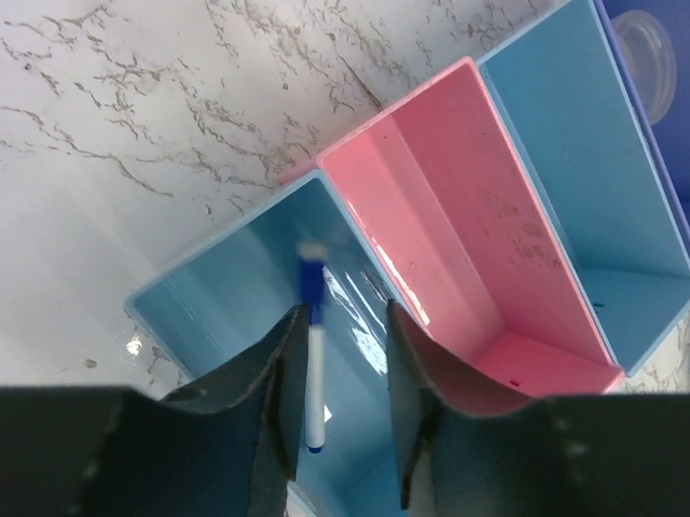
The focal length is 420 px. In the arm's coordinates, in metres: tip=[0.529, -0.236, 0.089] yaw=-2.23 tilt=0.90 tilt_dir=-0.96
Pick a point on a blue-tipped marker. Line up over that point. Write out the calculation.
Blue-tipped marker: at (313, 253)
Spot straight below the gripper: (300, 293)
Error right in the picture ≈ 0.007 m
Error up in the picture ≈ 0.019 m
Picture right, in the arm's axes = (cos(yaw), sin(yaw)) = (cos(-2.23), sin(-2.23)) = (-0.612, -0.790)
Picture up, in the arm's axes = (-sin(yaw), cos(yaw)) = (0.790, -0.612)
Move = error right × picture right + error up × picture up = 0.007 × (-0.612, -0.790) + 0.019 × (0.790, -0.612) = (0.011, -0.017) m
Goal = tip + move = (0.529, -0.236) + (0.011, -0.017) = (0.540, -0.253) m
Distance to move = √(0.011² + (-0.017)²) = 0.02025 m
Lined up to begin with (within 0.02 m)? 0.02025 ≥ 0.02, so no
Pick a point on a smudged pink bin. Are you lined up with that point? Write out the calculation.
Smudged pink bin: at (429, 177)
Spot straight below the gripper: (300, 293)
Error right in the picture ≈ 0.070 m
Error up in the picture ≈ 0.061 m
Picture right, in the arm's axes = (cos(yaw), sin(yaw)) = (cos(-2.23), sin(-2.23)) = (-0.612, -0.790)
Picture up, in the arm's axes = (-sin(yaw), cos(yaw)) = (0.790, -0.612)
Move = error right × picture right + error up × picture up = 0.070 × (-0.612, -0.790) + 0.061 × (0.790, -0.612) = (0.005, -0.093) m
Goal = tip + move = (0.529, -0.236) + (0.005, -0.093) = (0.534, -0.329) m
Distance to move = √(0.005² + (-0.093)²) = 0.093 m
Lined up (within 0.02 m)? 0.093 ≥ 0.02, so no
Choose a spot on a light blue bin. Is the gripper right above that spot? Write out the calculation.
Light blue bin: at (554, 83)
Spot straight below the gripper: (300, 293)
Error right in the picture ≈ 0.126 m
Error up in the picture ≈ 0.108 m
Picture right, in the arm's axes = (cos(yaw), sin(yaw)) = (cos(-2.23), sin(-2.23)) = (-0.612, -0.790)
Picture up, in the arm's axes = (-sin(yaw), cos(yaw)) = (0.790, -0.612)
Move = error right × picture right + error up × picture up = 0.126 × (-0.612, -0.790) + 0.108 × (0.790, -0.612) = (0.008, -0.166) m
Goal = tip + move = (0.529, -0.236) + (0.008, -0.166) = (0.537, -0.402) m
Distance to move = √(0.008² + (-0.166)²) = 0.166 m
Lined up (within 0.02 m)? 0.166 ≥ 0.02, so no
